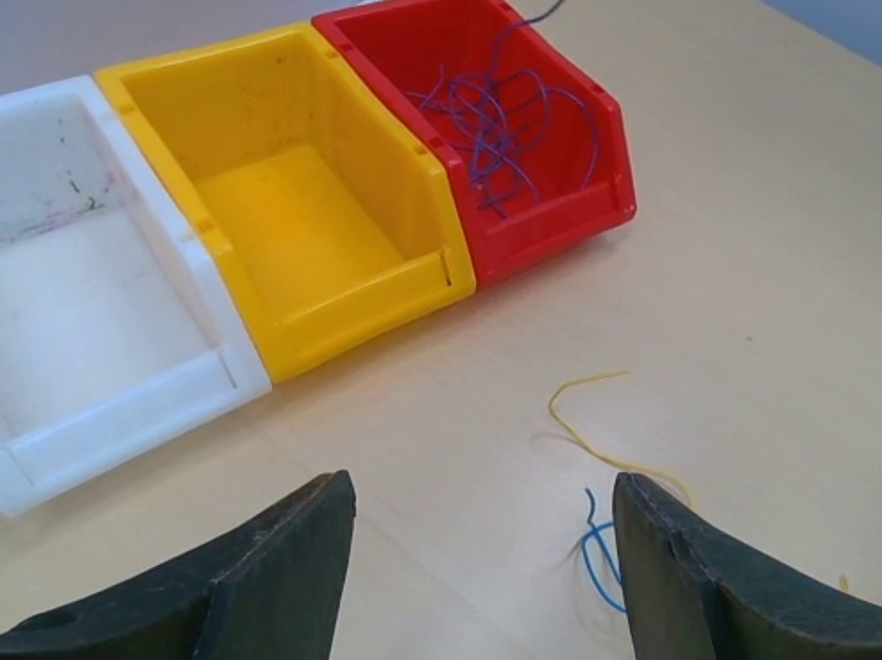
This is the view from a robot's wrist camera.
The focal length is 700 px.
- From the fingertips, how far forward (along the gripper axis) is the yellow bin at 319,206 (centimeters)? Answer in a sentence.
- Projected onto the approach axis, the distance from the fingertips to the yellow bin at 319,206 comes to 28.3 centimeters.
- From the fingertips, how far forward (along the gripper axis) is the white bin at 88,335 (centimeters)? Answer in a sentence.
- Projected onto the approach axis, the distance from the fingertips to the white bin at 88,335 comes to 17.7 centimeters.
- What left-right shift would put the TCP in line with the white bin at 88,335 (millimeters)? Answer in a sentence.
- Centering the tool tip on the white bin at 88,335 calls for a sideways translation of 213 millimeters left.
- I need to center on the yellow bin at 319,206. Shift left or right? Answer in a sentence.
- Measured against the claw, the yellow bin at 319,206 lies left.
